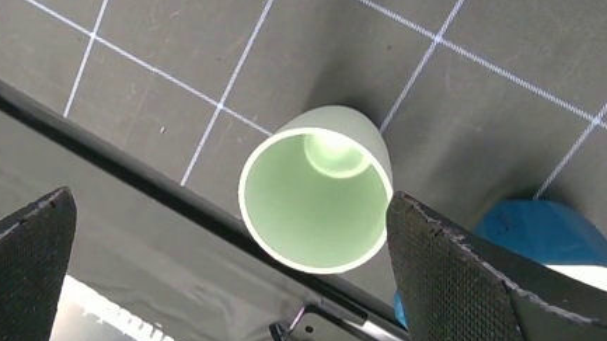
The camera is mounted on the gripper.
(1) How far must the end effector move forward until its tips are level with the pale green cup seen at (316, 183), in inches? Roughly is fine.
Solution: Looks like 5 inches.
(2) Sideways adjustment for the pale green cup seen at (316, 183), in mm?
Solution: My estimate is 53 millimeters to the right.
